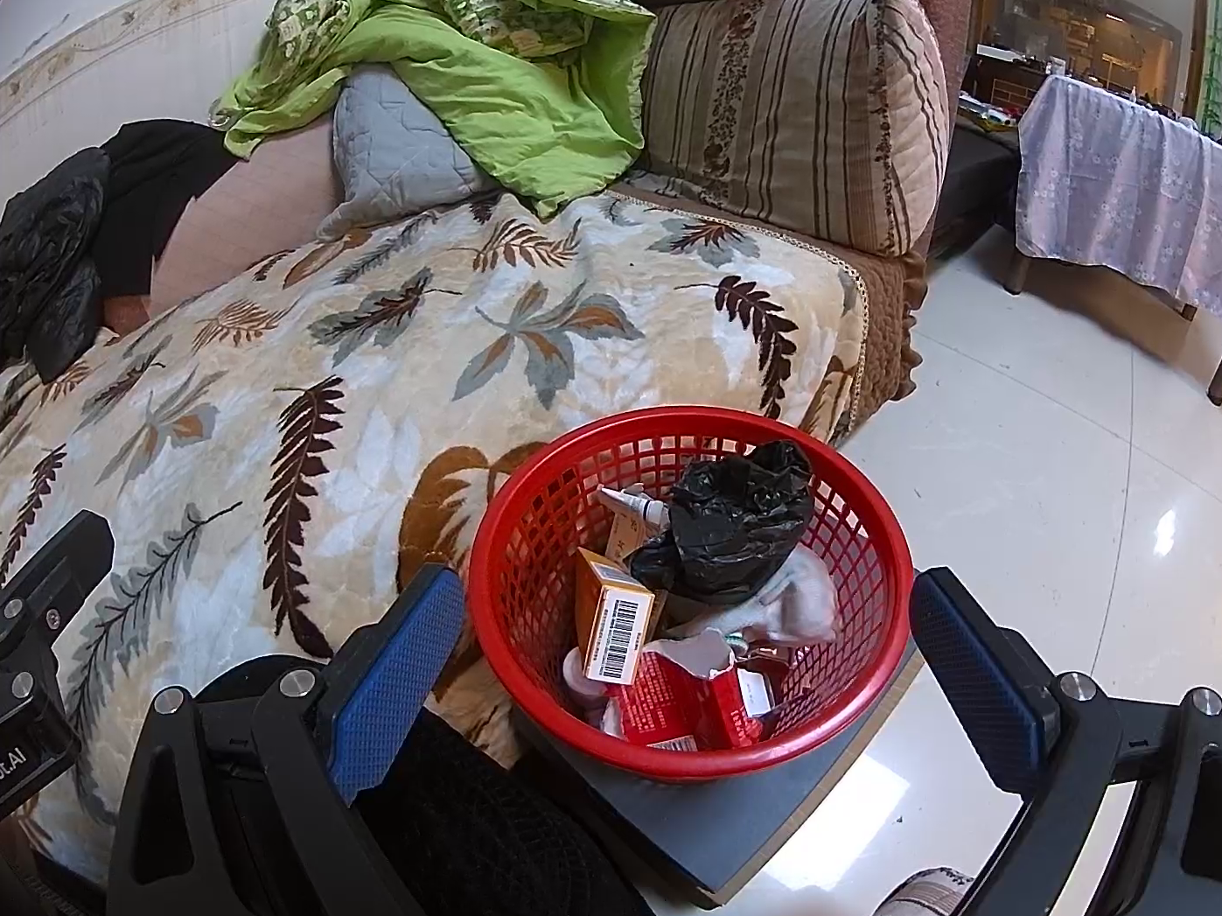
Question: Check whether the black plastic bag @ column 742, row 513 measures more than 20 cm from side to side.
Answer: No.

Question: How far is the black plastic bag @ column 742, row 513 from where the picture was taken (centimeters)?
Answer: Around 26.4 cm.

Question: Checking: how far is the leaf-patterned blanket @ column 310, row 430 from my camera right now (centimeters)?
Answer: It's about 30.0 cm away.

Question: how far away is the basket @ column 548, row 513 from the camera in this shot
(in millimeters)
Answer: Estimated at 286 mm.

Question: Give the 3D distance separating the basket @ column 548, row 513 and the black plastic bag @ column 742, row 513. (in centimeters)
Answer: About 10.7 cm.

